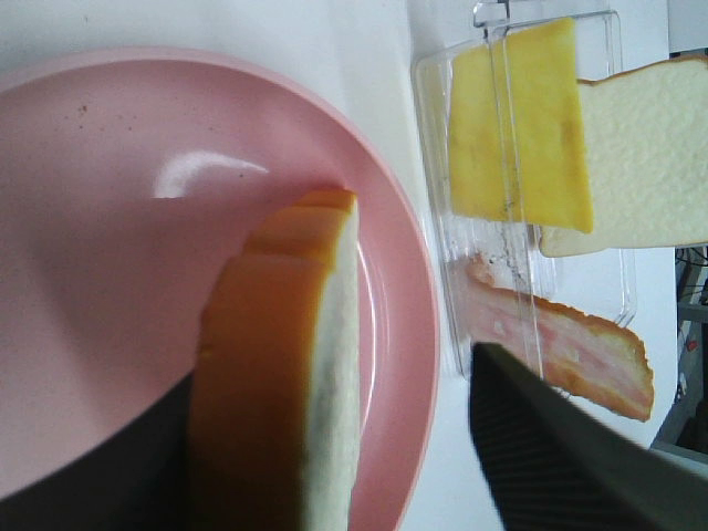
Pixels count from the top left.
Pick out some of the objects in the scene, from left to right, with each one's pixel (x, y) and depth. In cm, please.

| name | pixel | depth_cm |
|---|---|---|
| pink plate | [128, 177] | 16.3 |
| yellow cheese slice | [533, 170] | 22.8 |
| bacon slice | [601, 361] | 23.3 |
| clear plastic container | [602, 283] | 36.9 |
| bread slice | [646, 128] | 30.0 |

